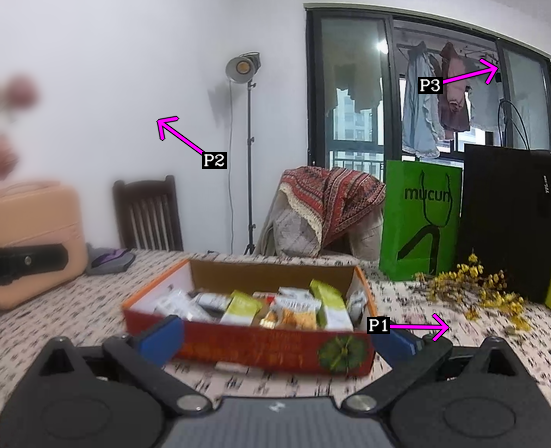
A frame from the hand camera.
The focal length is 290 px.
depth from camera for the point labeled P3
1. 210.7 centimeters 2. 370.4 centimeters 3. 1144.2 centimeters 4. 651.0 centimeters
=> 1
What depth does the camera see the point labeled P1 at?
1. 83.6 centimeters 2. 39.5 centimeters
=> 2
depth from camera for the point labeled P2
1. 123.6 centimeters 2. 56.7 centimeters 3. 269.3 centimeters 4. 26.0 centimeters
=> 1
